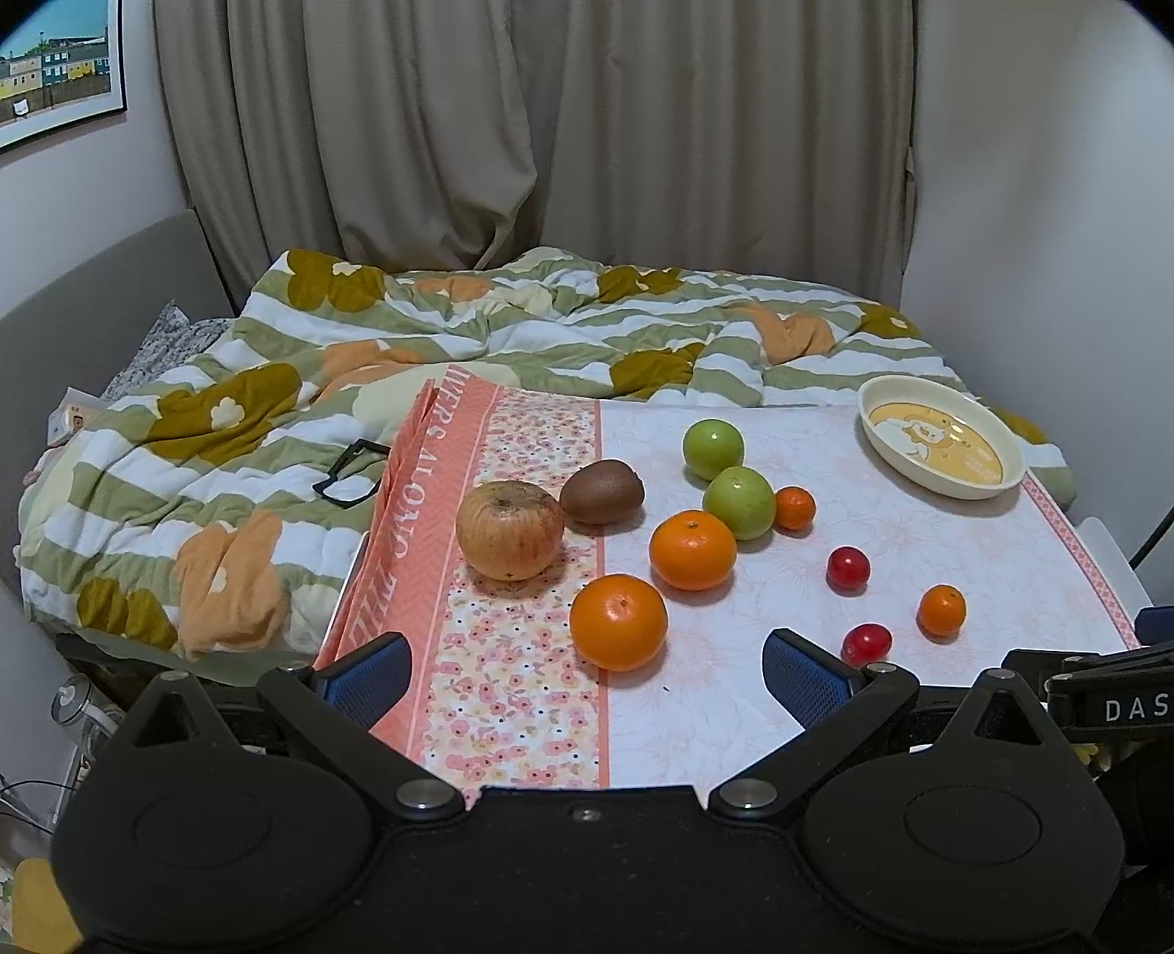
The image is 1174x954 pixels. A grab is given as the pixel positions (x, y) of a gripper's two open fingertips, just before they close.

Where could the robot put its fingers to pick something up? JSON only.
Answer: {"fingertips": [[555, 630], [682, 636]]}

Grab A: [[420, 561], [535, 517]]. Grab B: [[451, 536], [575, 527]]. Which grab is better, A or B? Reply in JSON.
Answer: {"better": "B", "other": "finger_hits_object"}

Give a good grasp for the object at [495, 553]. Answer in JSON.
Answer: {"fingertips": [[448, 543], [575, 523]]}

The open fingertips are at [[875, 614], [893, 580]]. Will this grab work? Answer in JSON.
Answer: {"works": false, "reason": "misses"}

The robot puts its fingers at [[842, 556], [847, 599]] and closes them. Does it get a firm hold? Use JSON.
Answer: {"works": true}

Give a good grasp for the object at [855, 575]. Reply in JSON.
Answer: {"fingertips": [[799, 566], [889, 588]]}

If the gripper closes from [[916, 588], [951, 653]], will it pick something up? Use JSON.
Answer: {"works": true}

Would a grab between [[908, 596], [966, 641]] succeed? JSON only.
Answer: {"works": true}

